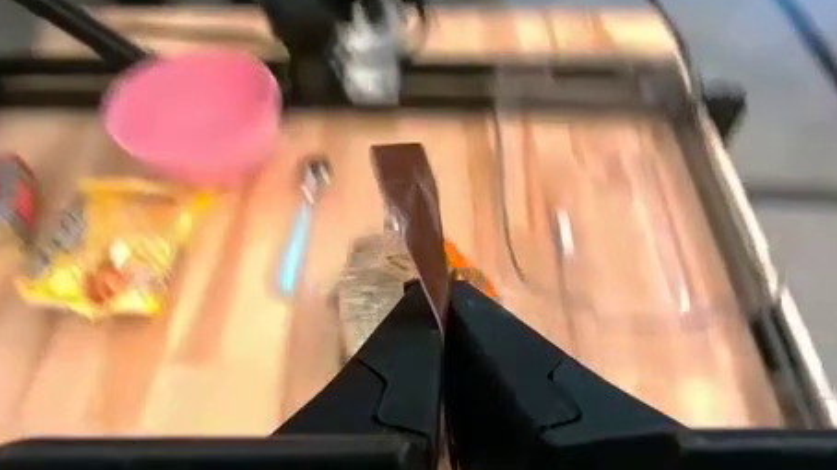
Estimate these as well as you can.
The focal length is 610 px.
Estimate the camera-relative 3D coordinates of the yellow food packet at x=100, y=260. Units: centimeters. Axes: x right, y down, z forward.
(-22.3, 3.8, 45.4)
